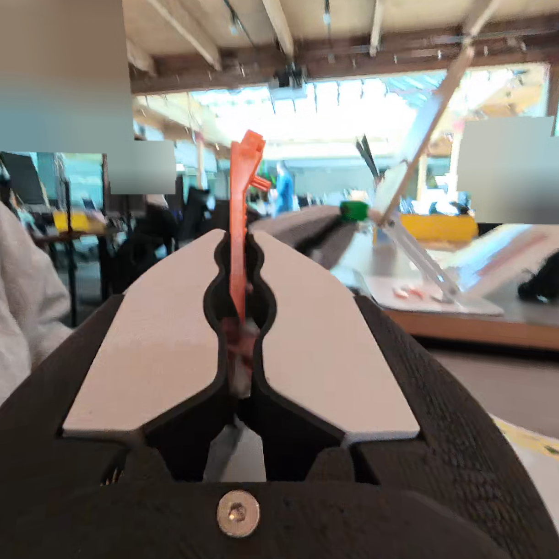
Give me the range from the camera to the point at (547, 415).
about 0.392 m

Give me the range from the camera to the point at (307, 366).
about 0.078 m

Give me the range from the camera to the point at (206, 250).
about 0.111 m

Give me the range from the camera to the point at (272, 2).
about 4.131 m

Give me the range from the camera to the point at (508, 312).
about 0.565 m

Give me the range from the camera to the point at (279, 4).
about 4.353 m

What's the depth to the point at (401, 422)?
about 0.070 m

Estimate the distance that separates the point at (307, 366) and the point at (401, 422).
about 0.019 m

